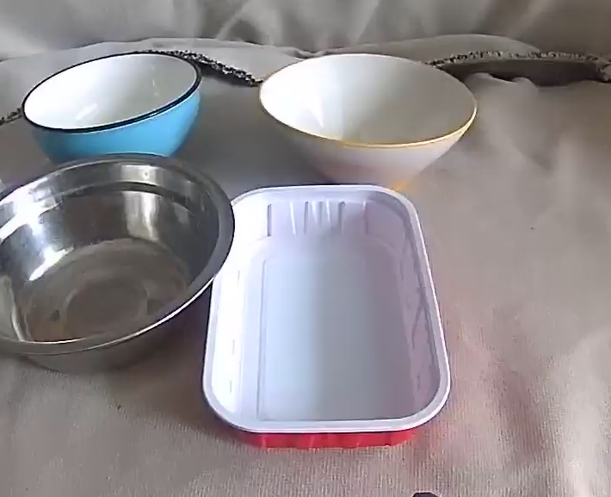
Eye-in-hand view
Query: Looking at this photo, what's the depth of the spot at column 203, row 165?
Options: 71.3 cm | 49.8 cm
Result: 49.8 cm
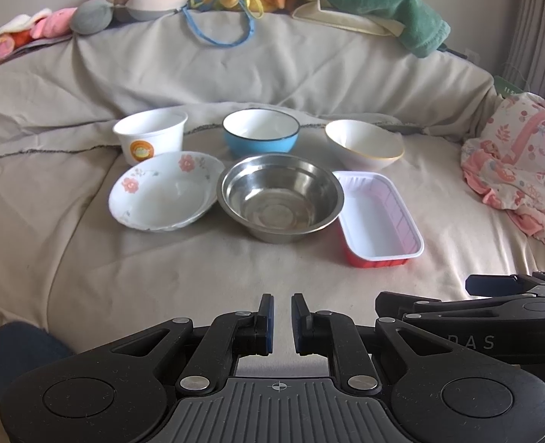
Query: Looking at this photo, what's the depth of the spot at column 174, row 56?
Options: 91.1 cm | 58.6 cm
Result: 58.6 cm
